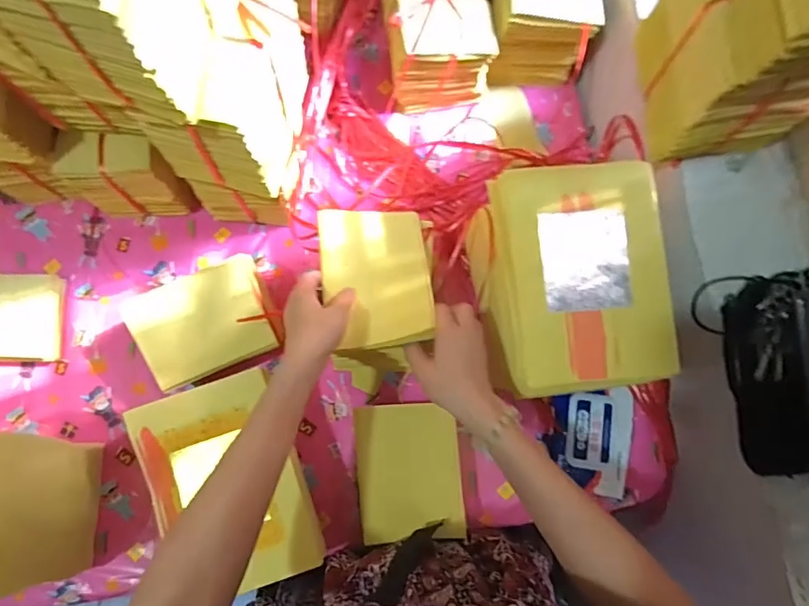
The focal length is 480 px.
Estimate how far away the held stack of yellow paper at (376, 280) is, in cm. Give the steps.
Edges: (376, 211), (376, 350)
Real span ≈ 15.4 cm
Span in the image = 350 − 211 = 139 px
Distance = focal length × real span / span in the image = 480 × 15.4 / 139 = 53.2 cm
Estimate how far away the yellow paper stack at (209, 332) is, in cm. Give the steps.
Edges: (139, 351), (268, 299)
Real span ≈ 17.5 cm
Span in the image = √((268 − 139)² + (351 − 299)²) = 139 px
Distance = focal length × real span / span in the image = 480 × 17.5 / 139 = 60.4 cm
